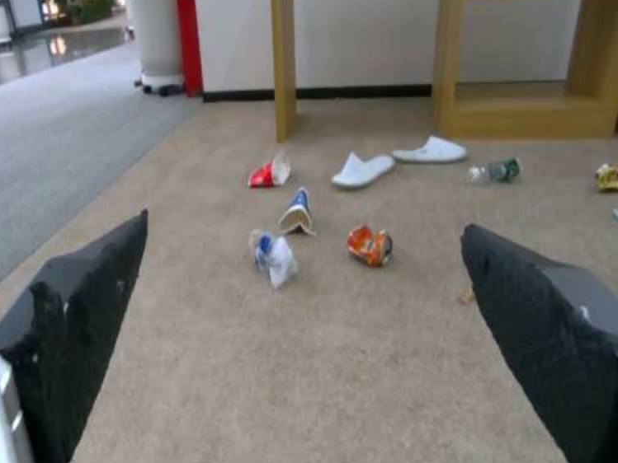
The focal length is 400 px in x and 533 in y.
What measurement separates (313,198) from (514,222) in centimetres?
53.8

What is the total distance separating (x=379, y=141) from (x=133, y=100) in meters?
1.597

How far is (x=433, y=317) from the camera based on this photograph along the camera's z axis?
0.787 meters

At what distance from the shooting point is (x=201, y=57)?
2.145 m

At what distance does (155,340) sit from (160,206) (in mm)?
531

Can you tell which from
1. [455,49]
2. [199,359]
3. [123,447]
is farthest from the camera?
[455,49]

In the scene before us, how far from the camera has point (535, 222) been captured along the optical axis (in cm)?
105.9

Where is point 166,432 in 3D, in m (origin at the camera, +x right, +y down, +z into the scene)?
(-0.219, 0.235, 0.594)

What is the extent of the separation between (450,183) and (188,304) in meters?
0.849

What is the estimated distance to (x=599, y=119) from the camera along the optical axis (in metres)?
1.488

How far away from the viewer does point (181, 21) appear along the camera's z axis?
2.228 m

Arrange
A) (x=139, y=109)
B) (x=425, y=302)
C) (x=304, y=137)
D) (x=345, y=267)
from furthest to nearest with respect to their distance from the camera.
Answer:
(x=139, y=109) → (x=304, y=137) → (x=345, y=267) → (x=425, y=302)

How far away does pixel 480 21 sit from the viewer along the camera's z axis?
1.962m

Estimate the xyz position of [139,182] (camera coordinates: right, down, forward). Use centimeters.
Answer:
(-59.5, -13.0, 136.4)

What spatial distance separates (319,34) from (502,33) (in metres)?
0.868

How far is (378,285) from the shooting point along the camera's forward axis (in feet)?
2.850

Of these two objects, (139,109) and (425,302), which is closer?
(425,302)

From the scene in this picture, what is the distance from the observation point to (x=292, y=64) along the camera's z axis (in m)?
1.818

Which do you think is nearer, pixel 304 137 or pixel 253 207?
pixel 253 207

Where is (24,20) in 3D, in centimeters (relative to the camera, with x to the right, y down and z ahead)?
(-473.9, -265.8, 623.8)

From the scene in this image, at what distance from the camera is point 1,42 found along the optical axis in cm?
565.9

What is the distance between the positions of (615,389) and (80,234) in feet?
4.068

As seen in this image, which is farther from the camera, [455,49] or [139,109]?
[139,109]
